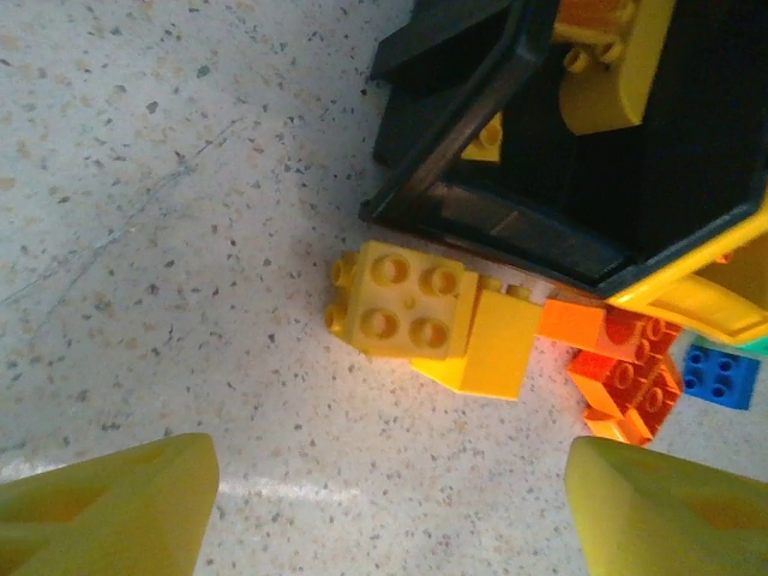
With the camera's leftward direction counted as positive, is the sideways correction the gripper needs to line up with the blue brick at (718, 377) positive or negative?

negative

Sweeping sideways from the photo's centre, which direction gets you to the yellow container at (708, 297) before you hit the edge, left or right?

right

Is the black plastic bin at (595, 210)'s pixel x-coordinate less than half the image width?

no

If you stood in front of the camera looking at it, would the black plastic bin at (595, 210) be on your right?

no

